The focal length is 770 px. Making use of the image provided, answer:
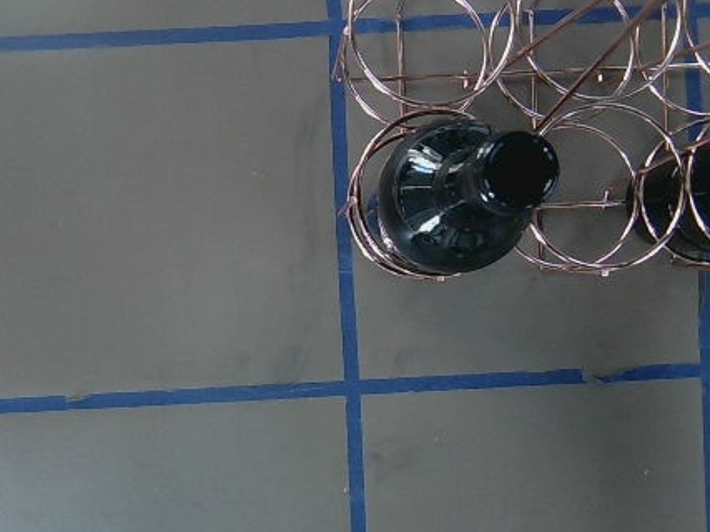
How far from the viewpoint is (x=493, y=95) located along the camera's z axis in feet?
1.703

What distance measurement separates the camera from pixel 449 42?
0.518 meters

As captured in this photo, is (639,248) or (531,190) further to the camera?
(639,248)

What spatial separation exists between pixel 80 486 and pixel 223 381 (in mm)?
118

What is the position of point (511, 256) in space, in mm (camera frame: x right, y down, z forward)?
(103, -6, 518)

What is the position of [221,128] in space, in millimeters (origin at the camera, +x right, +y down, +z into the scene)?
(-88, -91, 508)

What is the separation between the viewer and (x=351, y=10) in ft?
1.608

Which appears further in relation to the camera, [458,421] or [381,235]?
[458,421]

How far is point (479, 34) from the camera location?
0.520m

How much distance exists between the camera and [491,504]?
51.3 centimetres

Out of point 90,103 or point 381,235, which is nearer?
point 381,235

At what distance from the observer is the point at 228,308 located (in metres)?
0.505

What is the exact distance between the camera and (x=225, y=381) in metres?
0.504

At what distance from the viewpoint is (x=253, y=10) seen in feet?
1.676

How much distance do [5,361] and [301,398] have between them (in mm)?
198

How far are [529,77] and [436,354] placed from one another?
0.194 meters

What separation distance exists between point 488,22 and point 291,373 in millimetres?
266

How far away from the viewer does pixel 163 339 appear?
0.502m

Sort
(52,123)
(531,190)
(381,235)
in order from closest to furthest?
(531,190), (381,235), (52,123)

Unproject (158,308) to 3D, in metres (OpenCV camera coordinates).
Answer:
(-0.130, 0.028, 0.502)

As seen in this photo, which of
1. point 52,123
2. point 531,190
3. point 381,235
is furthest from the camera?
point 52,123

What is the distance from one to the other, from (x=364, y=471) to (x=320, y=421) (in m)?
0.045

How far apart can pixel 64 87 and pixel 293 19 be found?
15.8 cm
